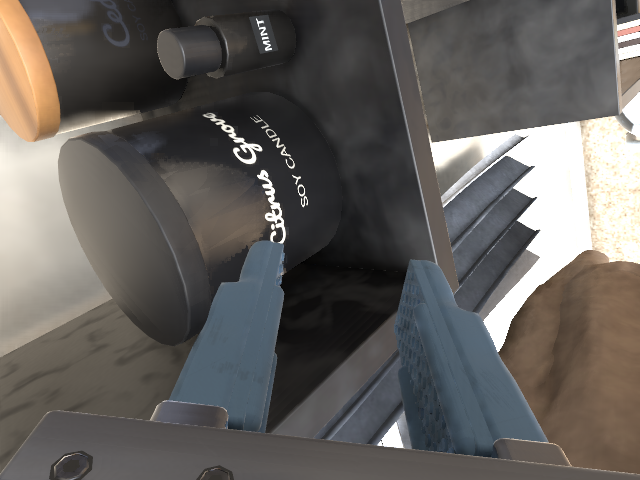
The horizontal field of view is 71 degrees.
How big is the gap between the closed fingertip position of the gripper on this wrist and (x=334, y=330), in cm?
5.8

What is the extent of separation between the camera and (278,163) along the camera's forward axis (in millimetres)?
212

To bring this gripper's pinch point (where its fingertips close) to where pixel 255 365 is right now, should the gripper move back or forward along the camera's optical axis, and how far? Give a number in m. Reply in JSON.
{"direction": "back", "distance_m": 0.061}

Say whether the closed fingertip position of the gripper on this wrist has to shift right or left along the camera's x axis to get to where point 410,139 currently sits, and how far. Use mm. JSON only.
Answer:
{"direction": "right", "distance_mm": 35}

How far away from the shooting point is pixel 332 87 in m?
0.222

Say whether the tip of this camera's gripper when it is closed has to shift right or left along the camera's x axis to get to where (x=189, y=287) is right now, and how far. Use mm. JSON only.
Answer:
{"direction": "left", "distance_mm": 60}

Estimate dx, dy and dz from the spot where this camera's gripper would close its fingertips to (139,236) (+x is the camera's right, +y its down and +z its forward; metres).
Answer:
(-0.082, -0.017, 0.032)

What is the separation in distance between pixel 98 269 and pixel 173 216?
9.7cm

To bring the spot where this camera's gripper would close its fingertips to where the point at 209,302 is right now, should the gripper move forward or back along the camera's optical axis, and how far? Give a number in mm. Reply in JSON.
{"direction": "forward", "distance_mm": 40}

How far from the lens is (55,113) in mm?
240

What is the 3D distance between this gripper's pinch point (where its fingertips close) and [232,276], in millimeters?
65

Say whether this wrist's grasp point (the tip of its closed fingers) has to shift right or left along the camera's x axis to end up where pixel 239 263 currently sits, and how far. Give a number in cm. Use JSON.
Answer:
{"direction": "left", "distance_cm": 4.3}

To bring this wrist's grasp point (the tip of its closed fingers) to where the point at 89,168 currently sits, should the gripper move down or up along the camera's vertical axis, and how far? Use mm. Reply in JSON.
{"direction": "up", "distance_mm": 46}

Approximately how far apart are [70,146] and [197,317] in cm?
9.2

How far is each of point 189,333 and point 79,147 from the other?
3.61 inches

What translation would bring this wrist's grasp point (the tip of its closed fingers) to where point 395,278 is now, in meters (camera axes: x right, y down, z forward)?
(0.033, 0.004, 0.084)

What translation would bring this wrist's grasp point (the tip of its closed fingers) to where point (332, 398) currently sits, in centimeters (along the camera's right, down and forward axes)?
(-0.2, 4.6, 2.2)

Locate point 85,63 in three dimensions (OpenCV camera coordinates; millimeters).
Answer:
(-125, -94, 238)

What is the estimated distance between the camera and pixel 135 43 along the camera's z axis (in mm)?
255

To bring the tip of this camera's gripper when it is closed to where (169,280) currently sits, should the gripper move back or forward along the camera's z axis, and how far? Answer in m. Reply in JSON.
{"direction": "forward", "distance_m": 0.031}
